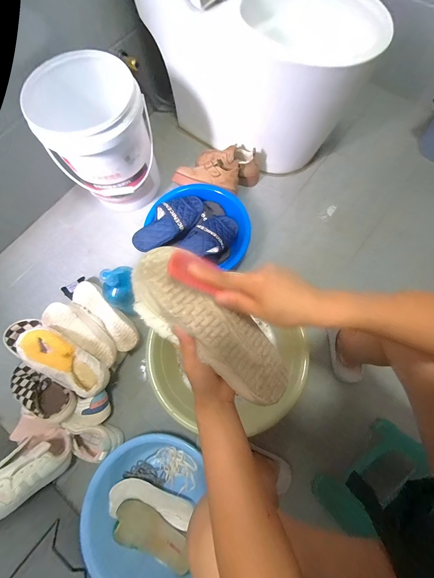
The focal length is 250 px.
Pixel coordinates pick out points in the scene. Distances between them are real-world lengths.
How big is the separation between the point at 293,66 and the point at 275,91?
7.9 centimetres

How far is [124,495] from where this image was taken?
2.104ft

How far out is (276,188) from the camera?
917 mm

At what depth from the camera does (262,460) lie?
0.642 meters

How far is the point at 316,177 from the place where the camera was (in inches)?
35.47

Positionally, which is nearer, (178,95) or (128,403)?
(128,403)

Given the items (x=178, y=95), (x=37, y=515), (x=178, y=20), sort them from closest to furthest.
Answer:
(x=37, y=515) → (x=178, y=20) → (x=178, y=95)

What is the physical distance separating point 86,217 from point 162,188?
1.056 ft

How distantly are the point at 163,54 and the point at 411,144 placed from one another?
0.937 meters

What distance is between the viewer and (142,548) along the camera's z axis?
2.003 ft

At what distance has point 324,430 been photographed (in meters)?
0.680

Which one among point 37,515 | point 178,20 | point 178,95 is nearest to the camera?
point 37,515

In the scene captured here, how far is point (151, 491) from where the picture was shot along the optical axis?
0.646 metres

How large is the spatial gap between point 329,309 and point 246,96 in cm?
76.9

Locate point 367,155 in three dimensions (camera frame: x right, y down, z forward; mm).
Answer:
(575, -512, 939)

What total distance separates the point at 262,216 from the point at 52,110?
30.60 inches

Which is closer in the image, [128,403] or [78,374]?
[78,374]

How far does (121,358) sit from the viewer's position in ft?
2.422

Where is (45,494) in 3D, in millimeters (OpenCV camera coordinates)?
(-445, 536, 638)

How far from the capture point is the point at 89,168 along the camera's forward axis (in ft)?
2.334

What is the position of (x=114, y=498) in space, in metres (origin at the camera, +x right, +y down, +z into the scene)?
(-0.264, 0.540, 0.632)

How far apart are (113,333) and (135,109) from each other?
616mm
